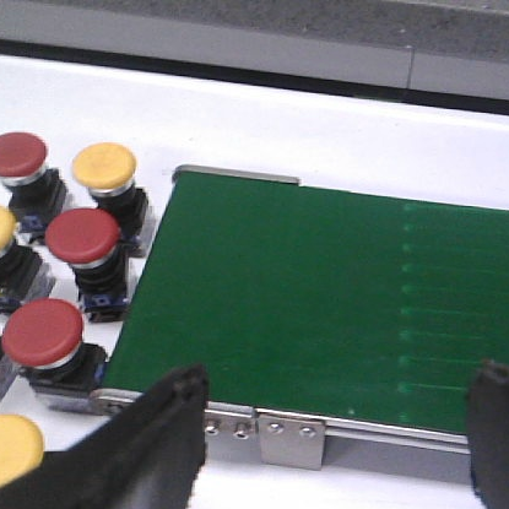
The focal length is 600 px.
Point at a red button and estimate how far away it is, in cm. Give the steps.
Position in the image: (42, 331)
Opposite edges: (42, 299), (42, 366)
Apparent size = 366 - 299 = 67 px
Real size ≈ 3.5 cm
Depth = focal length × real size / apparent size = 600 × 3.5 / 67 = 31.3 cm
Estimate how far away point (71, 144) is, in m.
0.474
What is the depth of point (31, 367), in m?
0.321
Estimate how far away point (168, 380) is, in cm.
10.8
